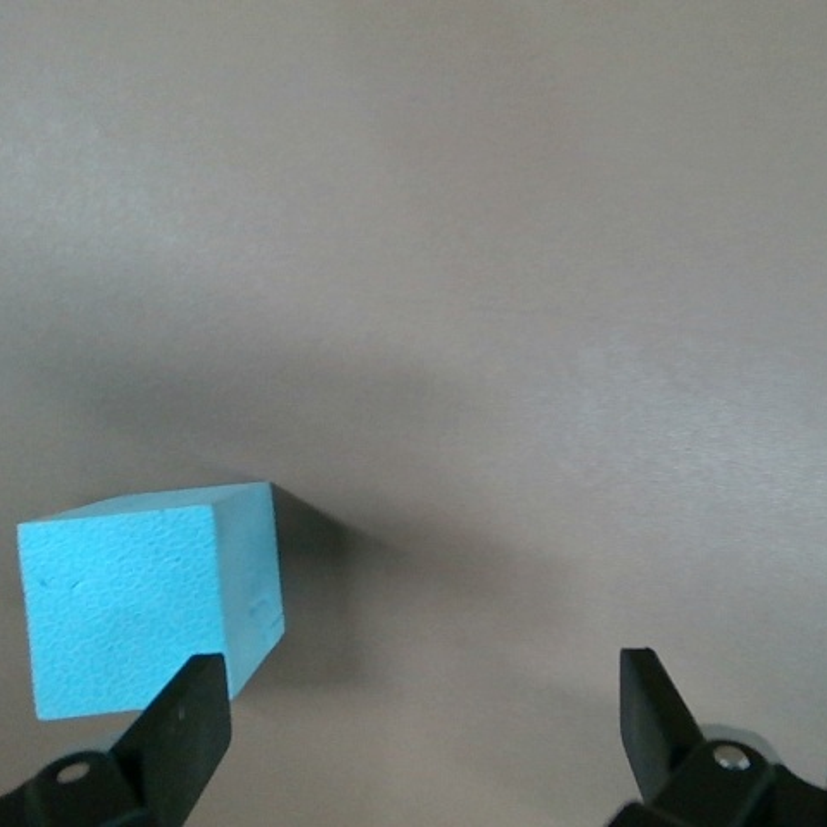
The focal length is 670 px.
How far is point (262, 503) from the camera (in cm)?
24.3
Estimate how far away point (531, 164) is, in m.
0.252
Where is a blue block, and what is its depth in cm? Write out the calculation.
Location: (142, 581)
Opposite edges: (28, 614), (280, 586)
Size in the image = √((280 - 28)² + (614 - 586)²) = 254 px
Physical size ≈ 7.9 cm
Distance = focal length · physical size / size in the image = 670 · 7.9 / 254 = 20.8 cm
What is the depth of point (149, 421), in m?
0.254
